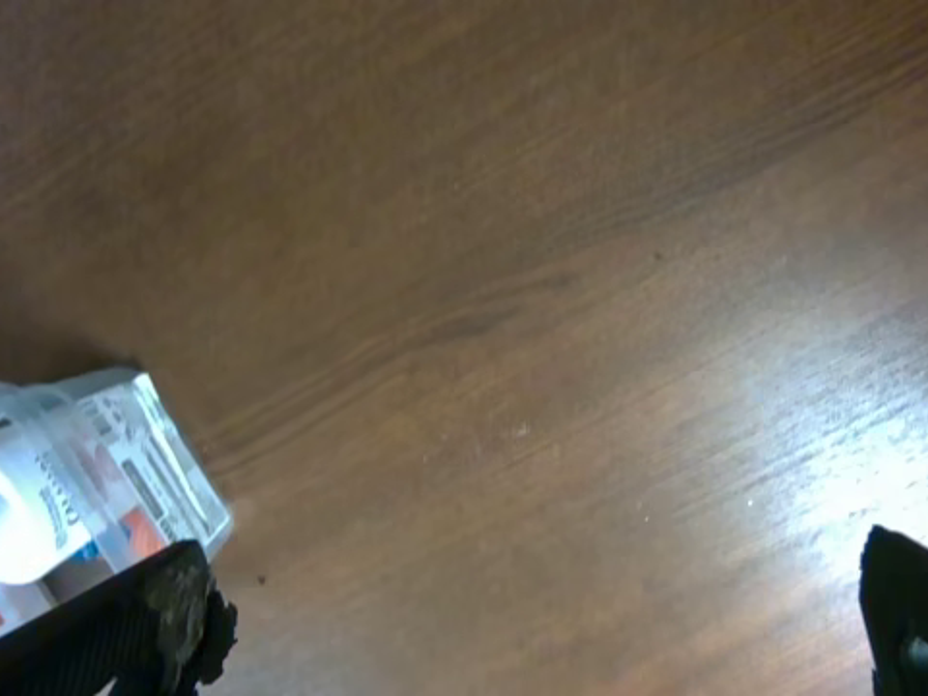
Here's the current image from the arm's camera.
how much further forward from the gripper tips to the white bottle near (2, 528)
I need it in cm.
Approx. 12.0 cm.
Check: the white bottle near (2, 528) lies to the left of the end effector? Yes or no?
Yes
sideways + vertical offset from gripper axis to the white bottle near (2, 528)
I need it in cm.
Left: 20.1 cm / down: 9.6 cm.
